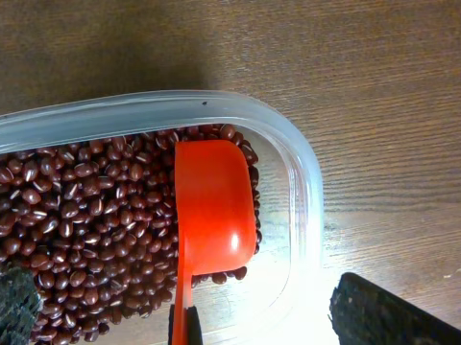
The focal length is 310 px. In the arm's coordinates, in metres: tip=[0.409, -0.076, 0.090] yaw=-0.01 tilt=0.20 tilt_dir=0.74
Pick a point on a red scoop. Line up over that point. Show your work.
Red scoop: pixel (215, 211)
Going straight down, the gripper lands at: (172, 214)
Error right in the picture ≈ 0.015 m
Error up in the picture ≈ 0.012 m
Picture right, in the arm's axes = (cos(yaw), sin(yaw)) = (cos(-0.01), sin(-0.01)) = (1.000, -0.010)
Picture up, in the arm's axes = (-sin(yaw), cos(yaw)) = (0.010, 1.000)
Move = error right × picture right + error up × picture up = 0.015 × (1.000, -0.010) + 0.012 × (0.010, 1.000) = (0.015, 0.012) m
Goal = tip + move = (0.409, -0.076) + (0.015, 0.012) = (0.424, -0.064) m
Distance to move = √(0.015² + 0.012²) = 0.019 m
Lined up already (within 0.02 m)? 0.019 < 0.02, so yes
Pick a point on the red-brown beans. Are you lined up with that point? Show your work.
Red-brown beans: pixel (77, 231)
Going straight down, the gripper lands at: (172, 214)
Error right in the picture ≈ -0.042 m
Error up in the picture ≈ -0.002 m
Picture right, in the arm's axes = (cos(yaw), sin(yaw)) = (cos(-0.01), sin(-0.01)) = (1.000, -0.010)
Picture up, in the arm's axes = (-sin(yaw), cos(yaw)) = (0.010, 1.000)
Move = error right × picture right + error up × picture up = -0.042 × (1.000, -0.010) + (-0.002) × (0.010, 1.000) = (-0.042, -0.002) m
Goal = tip + move = (0.409, -0.076) + (-0.042, -0.002) = (0.367, -0.078) m
Distance to move = √((-0.042)² + (-0.002)²) = 0.042 m
Lined up (within 0.02 m)? 0.042 ≥ 0.02, so no
